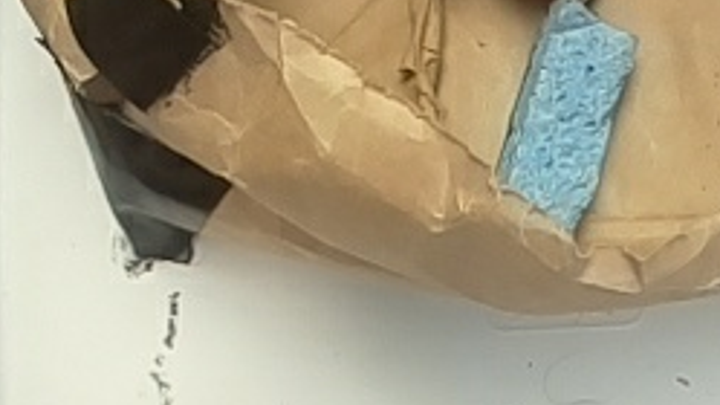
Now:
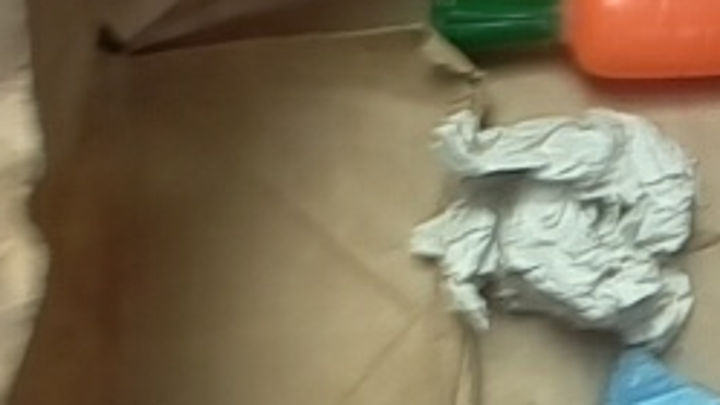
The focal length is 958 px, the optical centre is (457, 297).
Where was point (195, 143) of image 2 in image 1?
out of view
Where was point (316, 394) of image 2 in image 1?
[315, 32]
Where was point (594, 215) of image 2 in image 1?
out of view
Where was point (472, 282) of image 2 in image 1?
out of view
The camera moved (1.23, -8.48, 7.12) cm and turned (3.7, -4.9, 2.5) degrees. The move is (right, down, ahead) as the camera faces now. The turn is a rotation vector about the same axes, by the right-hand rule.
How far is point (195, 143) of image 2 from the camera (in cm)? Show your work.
Match in image 1: out of view, so can't triangulate
Estimated depth ~ 24.5 cm
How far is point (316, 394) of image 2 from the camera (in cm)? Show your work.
Match in image 1: (315, 32)
Lens distortion: small
Corrected for the turn = (315, 32) rotated by (-3.7, 4.9, -2.5) degrees = (390, 104)
Disparity in y = 104 - 394 = -290 px
Pixels from centre = 104 - 297 = -193 px
Depth = (focal length * move down - pixels from centre * move ahead) / disparity = (958 * (-8.48) - (-193) * 7.12) / (-290) = (-8123.84 - (-1374.16)) / (-290) = -6749.68 / (-290) = 23.3 cm
